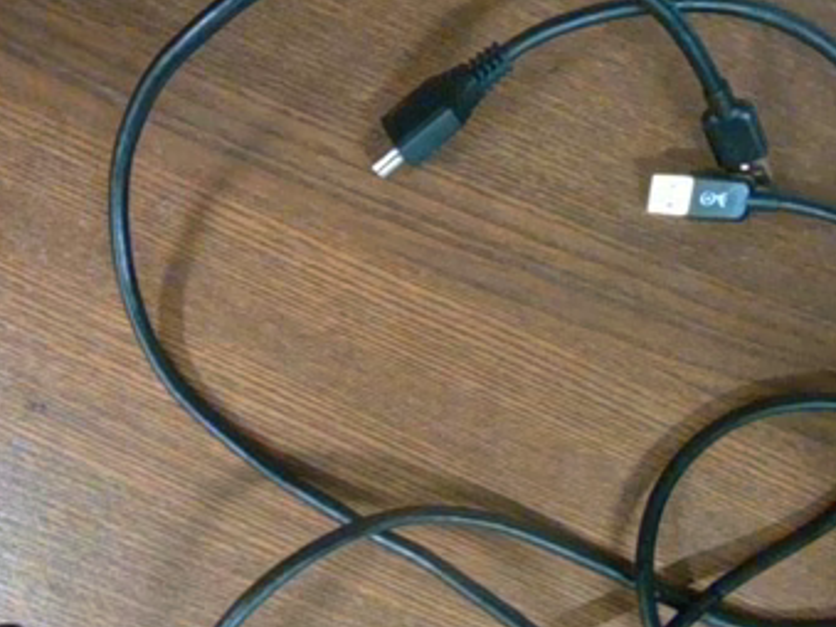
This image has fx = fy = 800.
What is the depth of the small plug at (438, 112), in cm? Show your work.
True size ≈ 1.8 cm
Edge pixels: (417, 87), (455, 132)
Size in the image = √((455 - 417)² + (132 - 87)²) = 59 px
Depth = focal length · true size / size in the image = 800 · 1.8 / 59 = 24.4 cm
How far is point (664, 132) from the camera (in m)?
0.262
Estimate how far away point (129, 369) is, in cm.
25.0
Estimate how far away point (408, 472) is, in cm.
25.2
